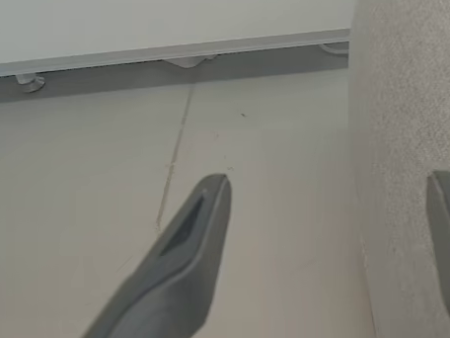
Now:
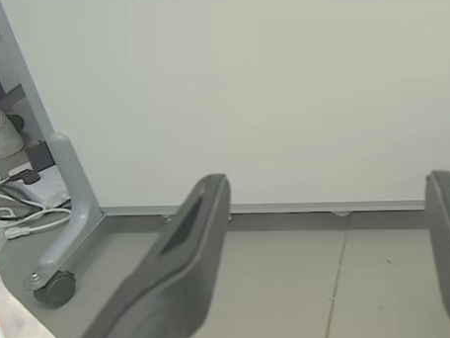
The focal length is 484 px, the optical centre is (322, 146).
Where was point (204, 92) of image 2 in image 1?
out of view
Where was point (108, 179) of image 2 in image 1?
out of view
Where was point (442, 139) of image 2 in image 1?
out of view
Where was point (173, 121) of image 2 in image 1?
out of view
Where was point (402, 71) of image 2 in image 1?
out of view
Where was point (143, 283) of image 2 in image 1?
on the gripper
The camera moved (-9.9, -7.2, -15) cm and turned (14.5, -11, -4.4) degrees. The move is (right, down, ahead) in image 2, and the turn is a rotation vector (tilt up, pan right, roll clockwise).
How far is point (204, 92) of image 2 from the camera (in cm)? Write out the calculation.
In image 1: out of view, so can't triangulate
Depth ≈ 79.4 cm
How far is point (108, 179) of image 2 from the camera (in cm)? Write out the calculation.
In image 1: out of view, so can't triangulate
Depth ≈ 91.3 cm
